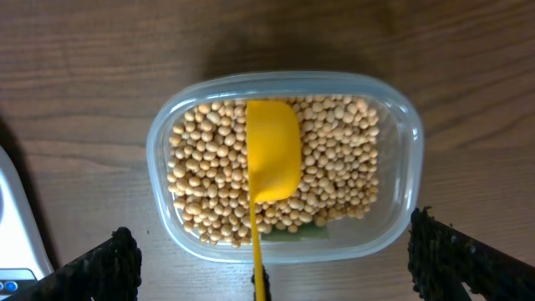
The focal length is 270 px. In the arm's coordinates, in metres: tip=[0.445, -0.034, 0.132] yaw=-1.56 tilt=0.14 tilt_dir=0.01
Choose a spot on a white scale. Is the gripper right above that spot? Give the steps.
White scale: pixel (25, 263)
Where the gripper would land: (265, 182)
Gap right in the picture: about -0.223 m
Gap up in the picture: about -0.115 m
Picture right, in the arm's axes = (cos(yaw), sin(yaw)) = (cos(-1.56), sin(-1.56)) = (0.011, -1.000)
Picture up, in the arm's axes = (-sin(yaw), cos(yaw)) = (1.000, 0.011)
Move = gap right * picture right + gap up * picture up = -0.223 * (0.011, -1.000) + (-0.115) * (1.000, 0.011) = (-0.117, 0.222) m
New position = tip + move = (0.445, -0.034) + (-0.117, 0.222) = (0.328, 0.188) m
Distance to move = sqrt((-0.117)^2 + 0.222^2) = 0.251 m
Lined up (within 0.02 m)? 0.251 >= 0.02, so no
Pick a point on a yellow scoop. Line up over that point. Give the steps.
Yellow scoop: pixel (273, 142)
Where the gripper would land: (265, 182)
Gap right in the picture: about 0.004 m
Gap up in the picture: about 0.021 m
Picture right, in the arm's axes = (cos(yaw), sin(yaw)) = (cos(-1.56), sin(-1.56)) = (0.011, -1.000)
Picture up, in the arm's axes = (-sin(yaw), cos(yaw)) = (1.000, 0.011)
Move = gap right * picture right + gap up * picture up = 0.004 * (0.011, -1.000) + 0.021 * (1.000, 0.011) = (0.021, -0.004) m
New position = tip + move = (0.445, -0.034) + (0.021, -0.004) = (0.466, -0.038) m
Distance to move = sqrt(0.021^2 + (-0.004)^2) = 0.021 m
Lined up already (within 0.02 m)? 0.021 >= 0.02, so no
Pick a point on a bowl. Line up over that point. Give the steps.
Bowl: pixel (355, 237)
Where the gripper would land: (265, 182)
Gap right in the picture: about 0.061 m
Gap up in the picture: about -0.048 m
Picture right, in the arm's axes = (cos(yaw), sin(yaw)) = (cos(-1.56), sin(-1.56)) = (0.011, -1.000)
Picture up, in the arm's axes = (-sin(yaw), cos(yaw)) = (1.000, 0.011)
Move = gap right * picture right + gap up * picture up = 0.061 * (0.011, -1.000) + (-0.048) * (1.000, 0.011) = (-0.047, -0.062) m
New position = tip + move = (0.445, -0.034) + (-0.047, -0.062) = (0.398, -0.096) m
Distance to move = sqrt((-0.047)^2 + (-0.062)^2) = 0.078 m
Lined up already (within 0.02 m)? 0.078 >= 0.02, so no
